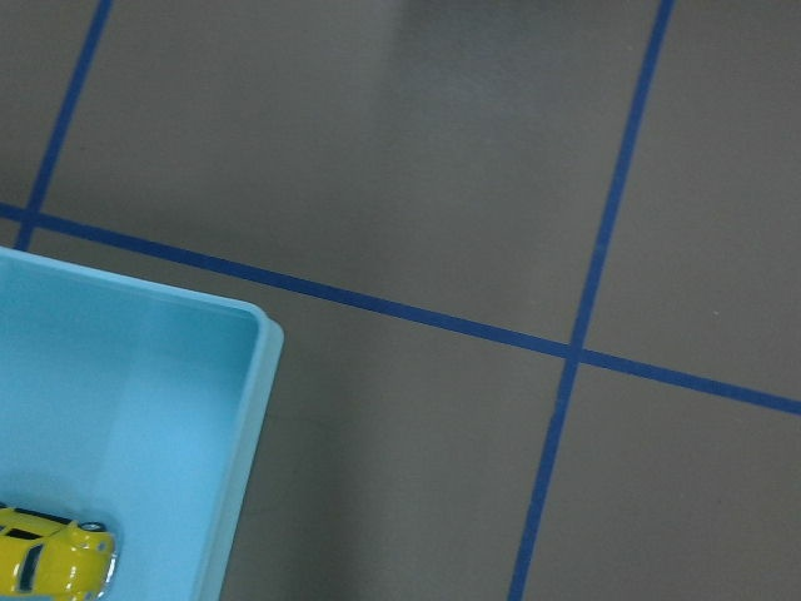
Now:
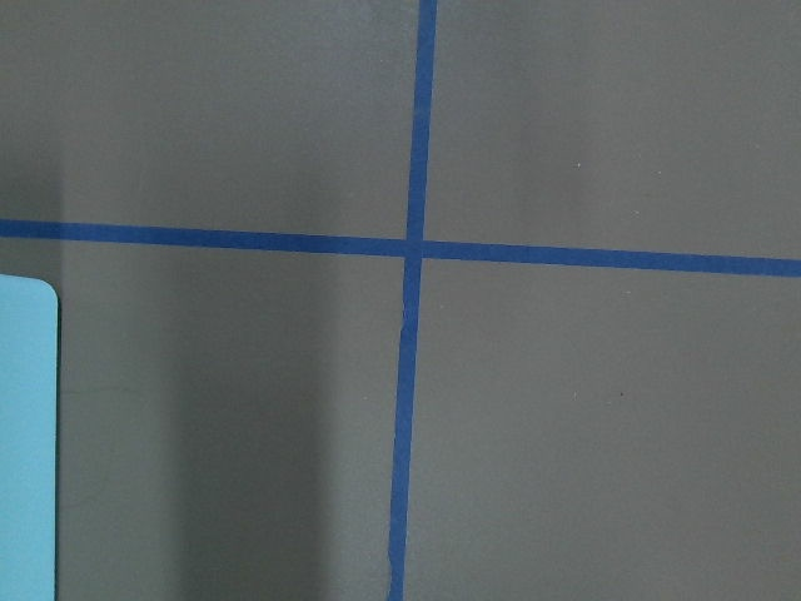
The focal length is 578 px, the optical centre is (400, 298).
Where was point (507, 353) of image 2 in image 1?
[634, 452]
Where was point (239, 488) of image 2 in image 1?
[395, 524]
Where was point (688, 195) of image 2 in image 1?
[797, 352]
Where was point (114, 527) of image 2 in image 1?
[284, 538]
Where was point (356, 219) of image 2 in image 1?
[532, 321]
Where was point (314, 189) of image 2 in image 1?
[504, 291]
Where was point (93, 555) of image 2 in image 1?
[261, 558]
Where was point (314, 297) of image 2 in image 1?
[487, 377]
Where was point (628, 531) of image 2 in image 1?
out of view
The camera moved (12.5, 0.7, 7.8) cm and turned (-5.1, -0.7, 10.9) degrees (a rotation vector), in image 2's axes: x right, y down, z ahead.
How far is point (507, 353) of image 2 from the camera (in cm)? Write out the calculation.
Same point in image 1: (634, 452)
Lens distortion: small
With the camera's turn undone = (634, 452) rotated by (5.1, 0.7, -10.9) degrees = (658, 352)
Disparity in x = 658 - 507 = 151 px
Pixels from centre = 658 - 400 = 258 px
Depth = (focal length · move right - pixels from centre · move ahead) / disparity = (578 · 12.5 - 258 · 7.8) / 151 = (7225 - 2012.4) / 151 = 5212.6 / 151 = 34.5 cm
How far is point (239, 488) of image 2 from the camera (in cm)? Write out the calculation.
Same point in image 1: (395, 524)
Lens distortion: small
With the camera's turn undone = (395, 524) rotated by (5.1, 0.7, -10.9) degrees = (439, 463)
Disparity in x = 439 - 239 = 200 px
Pixels from centre = 439 - 400 = 39 px
Depth = (focal length · move right - pixels from centre · move ahead) / disparity = (578 · 12.5 - 39 · 7.8) / 200 = (7225 - 304.2) / 200 = 6920.8 / 200 = 34.6 cm
